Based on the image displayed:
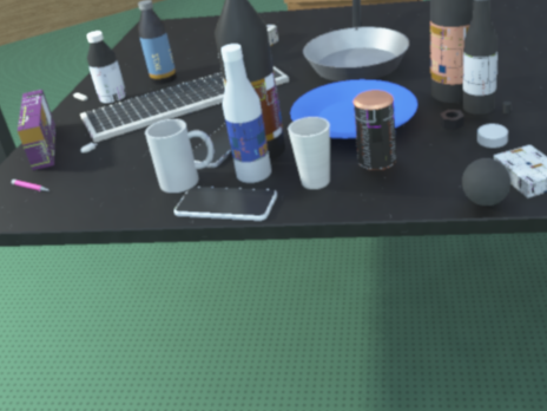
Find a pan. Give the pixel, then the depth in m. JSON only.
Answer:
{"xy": [356, 51], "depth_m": 1.504}

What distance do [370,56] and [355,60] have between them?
0.042m

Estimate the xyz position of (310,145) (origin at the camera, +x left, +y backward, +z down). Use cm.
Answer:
(-5.8, -99.7, -9.3)

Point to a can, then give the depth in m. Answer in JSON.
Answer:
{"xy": [375, 129], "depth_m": 1.023}

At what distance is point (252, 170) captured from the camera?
1.083 m

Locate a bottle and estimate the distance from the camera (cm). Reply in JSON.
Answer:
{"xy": [480, 57], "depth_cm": 111.6}

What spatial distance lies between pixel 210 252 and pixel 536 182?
1.272 m

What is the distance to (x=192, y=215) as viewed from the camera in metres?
1.034

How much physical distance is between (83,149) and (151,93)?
0.229 m

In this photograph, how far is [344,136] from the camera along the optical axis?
3.754ft

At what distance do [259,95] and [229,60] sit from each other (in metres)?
0.106

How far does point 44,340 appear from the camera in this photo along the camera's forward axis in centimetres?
183.7

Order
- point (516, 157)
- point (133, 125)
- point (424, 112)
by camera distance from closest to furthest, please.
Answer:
1. point (516, 157)
2. point (424, 112)
3. point (133, 125)

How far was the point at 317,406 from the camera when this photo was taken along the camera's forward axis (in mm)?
1515

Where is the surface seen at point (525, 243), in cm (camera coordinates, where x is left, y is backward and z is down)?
(-74.3, -185.8, 11.5)

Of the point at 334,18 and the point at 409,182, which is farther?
the point at 334,18

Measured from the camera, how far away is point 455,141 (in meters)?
1.113

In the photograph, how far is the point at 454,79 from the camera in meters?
1.204

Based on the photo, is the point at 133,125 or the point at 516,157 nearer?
the point at 516,157

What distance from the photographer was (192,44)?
1703 millimetres
